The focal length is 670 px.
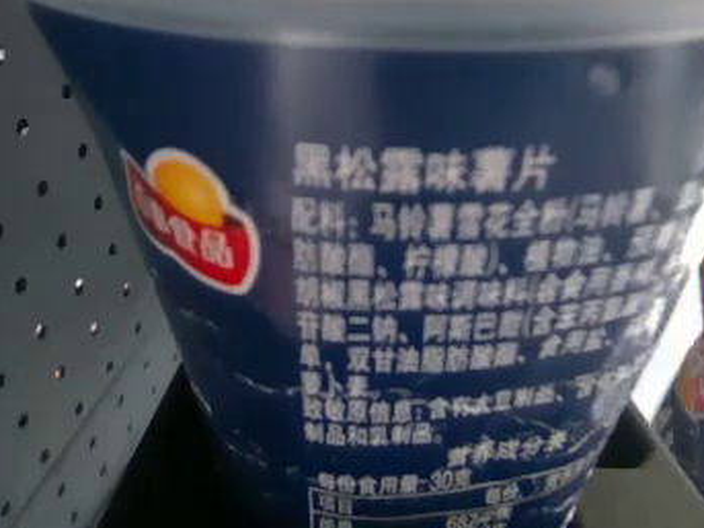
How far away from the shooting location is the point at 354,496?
0.188ft

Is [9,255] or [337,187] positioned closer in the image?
[337,187]

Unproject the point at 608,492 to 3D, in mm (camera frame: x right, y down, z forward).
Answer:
(29, 25, 74)

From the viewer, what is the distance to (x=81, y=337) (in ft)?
0.903

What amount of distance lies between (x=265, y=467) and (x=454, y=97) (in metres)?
0.038

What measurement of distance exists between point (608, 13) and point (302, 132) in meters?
0.017

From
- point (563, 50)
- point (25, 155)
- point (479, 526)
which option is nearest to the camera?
point (563, 50)

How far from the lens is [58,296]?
0.839 feet

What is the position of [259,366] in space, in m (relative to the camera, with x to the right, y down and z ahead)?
(-0.007, 0.008, 0.051)

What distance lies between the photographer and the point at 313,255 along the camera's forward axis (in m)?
0.043

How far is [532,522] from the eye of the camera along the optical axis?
64 mm

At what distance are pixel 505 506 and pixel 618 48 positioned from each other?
0.041 meters

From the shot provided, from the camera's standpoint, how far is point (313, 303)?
46 mm

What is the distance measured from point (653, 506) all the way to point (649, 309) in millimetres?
33

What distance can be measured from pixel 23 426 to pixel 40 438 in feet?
0.045

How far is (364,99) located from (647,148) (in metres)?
0.017

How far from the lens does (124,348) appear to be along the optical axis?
31.4cm

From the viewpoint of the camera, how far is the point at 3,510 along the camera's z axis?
0.248m

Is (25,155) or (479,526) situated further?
(25,155)

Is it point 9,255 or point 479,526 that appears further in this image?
point 9,255

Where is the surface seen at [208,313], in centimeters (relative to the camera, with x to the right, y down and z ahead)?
(-1.1, 0.4, 5.1)

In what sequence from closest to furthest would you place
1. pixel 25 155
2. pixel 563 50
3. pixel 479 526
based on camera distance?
pixel 563 50
pixel 479 526
pixel 25 155

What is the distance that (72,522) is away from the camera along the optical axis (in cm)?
29.5
